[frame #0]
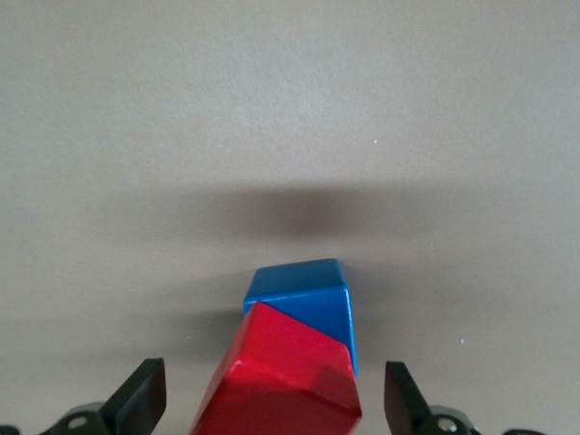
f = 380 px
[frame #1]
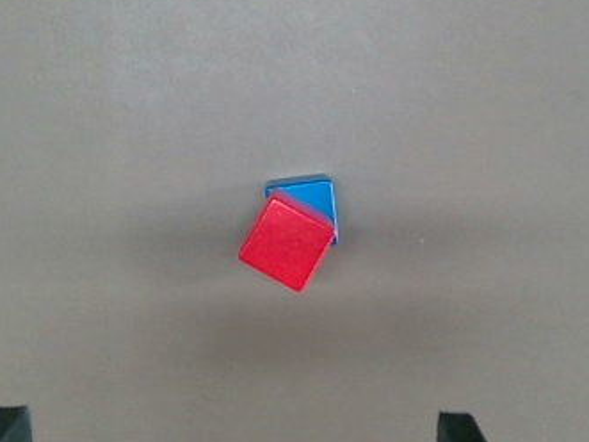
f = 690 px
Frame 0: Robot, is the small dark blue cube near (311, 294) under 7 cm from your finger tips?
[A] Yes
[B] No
[A]
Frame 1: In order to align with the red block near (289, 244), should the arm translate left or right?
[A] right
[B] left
[A]
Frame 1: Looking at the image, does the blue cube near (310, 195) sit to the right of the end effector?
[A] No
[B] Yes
[B]
